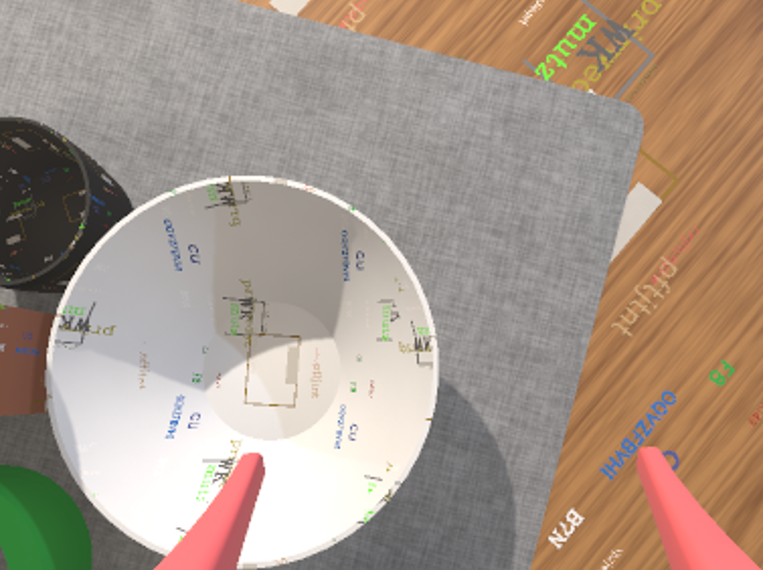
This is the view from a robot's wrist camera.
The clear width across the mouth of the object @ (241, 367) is 19 centimetres.
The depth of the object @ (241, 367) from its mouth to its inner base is 6 centimetres.
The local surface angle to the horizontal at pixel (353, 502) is 51 degrees.
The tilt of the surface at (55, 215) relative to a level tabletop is 0 degrees.
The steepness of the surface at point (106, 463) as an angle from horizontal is 50 degrees.
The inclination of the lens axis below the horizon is 80 degrees.
